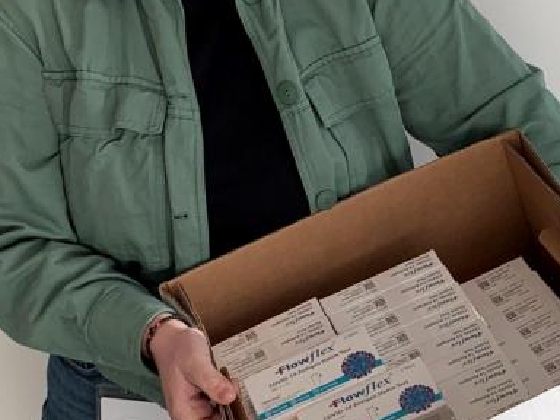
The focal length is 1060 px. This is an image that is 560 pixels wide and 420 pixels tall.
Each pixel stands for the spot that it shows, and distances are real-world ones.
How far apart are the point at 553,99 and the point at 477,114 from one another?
9 cm

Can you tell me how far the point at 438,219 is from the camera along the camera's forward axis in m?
1.20

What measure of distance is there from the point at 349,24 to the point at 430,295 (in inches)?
12.3

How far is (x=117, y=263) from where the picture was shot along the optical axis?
48.1 inches

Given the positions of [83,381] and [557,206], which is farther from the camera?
[83,381]

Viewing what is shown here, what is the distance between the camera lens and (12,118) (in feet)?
3.80

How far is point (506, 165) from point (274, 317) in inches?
12.1

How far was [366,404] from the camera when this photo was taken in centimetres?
103

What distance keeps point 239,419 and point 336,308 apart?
19 centimetres

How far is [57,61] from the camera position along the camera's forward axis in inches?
45.9

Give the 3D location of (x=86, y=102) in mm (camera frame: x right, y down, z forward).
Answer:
(-213, -118, 1160)

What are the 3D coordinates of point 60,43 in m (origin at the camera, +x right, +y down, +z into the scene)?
(-0.24, -0.19, 1.17)

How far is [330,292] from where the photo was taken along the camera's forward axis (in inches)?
47.2

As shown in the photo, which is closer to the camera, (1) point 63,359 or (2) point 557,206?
(2) point 557,206

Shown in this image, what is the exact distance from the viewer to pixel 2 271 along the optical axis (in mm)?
1168

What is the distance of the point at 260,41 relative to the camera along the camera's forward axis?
1.16 m

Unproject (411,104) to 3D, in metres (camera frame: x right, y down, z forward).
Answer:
(0.16, -0.13, 1.26)

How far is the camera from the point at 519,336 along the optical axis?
3.73ft

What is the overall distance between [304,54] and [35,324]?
0.42 meters

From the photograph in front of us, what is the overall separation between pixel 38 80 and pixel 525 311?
0.59 meters
